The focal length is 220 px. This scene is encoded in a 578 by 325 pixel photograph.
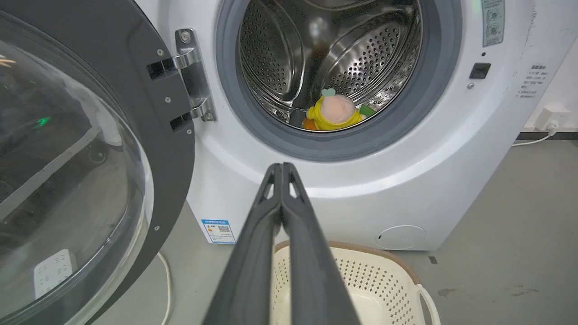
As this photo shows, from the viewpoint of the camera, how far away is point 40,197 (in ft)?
0.79

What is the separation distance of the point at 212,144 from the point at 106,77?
0.20 meters

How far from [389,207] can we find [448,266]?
28.6cm

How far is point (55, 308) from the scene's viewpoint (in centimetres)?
22.5

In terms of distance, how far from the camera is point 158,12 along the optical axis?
27.5 centimetres

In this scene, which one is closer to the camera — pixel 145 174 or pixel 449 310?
pixel 145 174

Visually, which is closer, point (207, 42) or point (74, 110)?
point (74, 110)

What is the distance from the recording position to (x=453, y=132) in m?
0.36

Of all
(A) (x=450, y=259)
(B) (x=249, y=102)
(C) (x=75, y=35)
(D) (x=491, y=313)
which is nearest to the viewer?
(C) (x=75, y=35)

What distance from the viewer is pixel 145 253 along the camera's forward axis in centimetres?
32.9

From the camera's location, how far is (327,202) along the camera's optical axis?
0.46 meters

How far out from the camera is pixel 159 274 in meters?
0.58

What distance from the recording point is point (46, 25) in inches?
6.96

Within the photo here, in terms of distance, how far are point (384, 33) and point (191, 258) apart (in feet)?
2.70

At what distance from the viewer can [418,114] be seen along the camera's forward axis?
346mm

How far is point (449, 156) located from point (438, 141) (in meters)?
0.03

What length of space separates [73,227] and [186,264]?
39.4cm

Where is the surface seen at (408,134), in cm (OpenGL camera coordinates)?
(21.0, 3.9, -37.4)

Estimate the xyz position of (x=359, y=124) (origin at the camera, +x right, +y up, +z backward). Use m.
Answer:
(0.153, 0.068, -0.457)

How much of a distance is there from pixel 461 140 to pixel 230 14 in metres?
0.40

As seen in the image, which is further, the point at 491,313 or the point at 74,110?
the point at 491,313

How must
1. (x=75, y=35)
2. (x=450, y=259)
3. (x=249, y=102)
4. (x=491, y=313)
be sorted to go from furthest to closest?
(x=450, y=259), (x=491, y=313), (x=249, y=102), (x=75, y=35)

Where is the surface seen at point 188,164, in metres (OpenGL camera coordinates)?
(-0.153, -0.012, -0.349)
